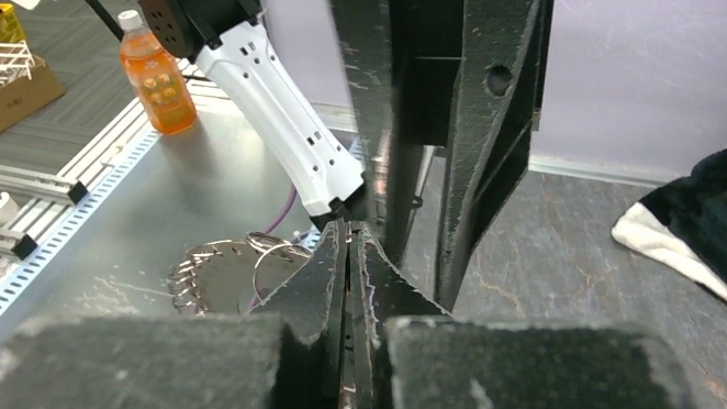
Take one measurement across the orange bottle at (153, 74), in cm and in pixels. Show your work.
Physical span ≈ 20.3 cm
Edge pixels: (127, 11), (178, 131)
Apparent span = sqrt((178 - 127)^2 + (131 - 11)^2) = 130 px
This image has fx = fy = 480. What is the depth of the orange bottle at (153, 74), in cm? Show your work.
Distance = focal length * physical span / apparent span = 480 * 20.3 / 130 = 75.0 cm
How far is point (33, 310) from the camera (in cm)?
59.5
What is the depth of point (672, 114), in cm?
64.1
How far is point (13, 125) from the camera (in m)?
2.31
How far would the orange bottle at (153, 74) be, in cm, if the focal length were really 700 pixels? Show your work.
Distance = focal length * physical span / apparent span = 700 * 20.3 / 130 = 109.3 cm
